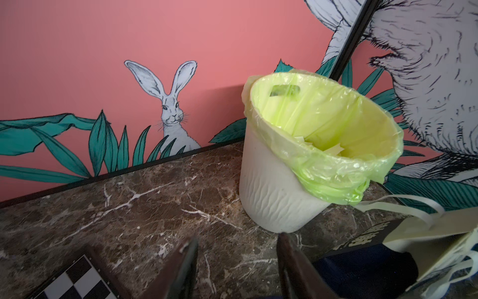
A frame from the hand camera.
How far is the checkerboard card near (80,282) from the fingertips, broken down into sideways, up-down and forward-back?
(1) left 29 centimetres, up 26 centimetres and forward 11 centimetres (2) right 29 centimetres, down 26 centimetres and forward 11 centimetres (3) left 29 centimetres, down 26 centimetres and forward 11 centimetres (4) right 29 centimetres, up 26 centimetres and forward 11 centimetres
(3)
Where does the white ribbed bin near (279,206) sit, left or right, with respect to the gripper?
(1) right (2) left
(1)
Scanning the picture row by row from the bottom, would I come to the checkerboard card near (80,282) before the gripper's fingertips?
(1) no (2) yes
(2)
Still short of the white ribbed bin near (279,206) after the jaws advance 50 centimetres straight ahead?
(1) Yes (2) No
(2)
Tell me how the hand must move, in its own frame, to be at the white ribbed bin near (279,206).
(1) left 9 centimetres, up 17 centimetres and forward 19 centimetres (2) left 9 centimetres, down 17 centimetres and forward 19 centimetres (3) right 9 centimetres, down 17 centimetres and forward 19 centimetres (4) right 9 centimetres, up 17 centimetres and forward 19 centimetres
(3)
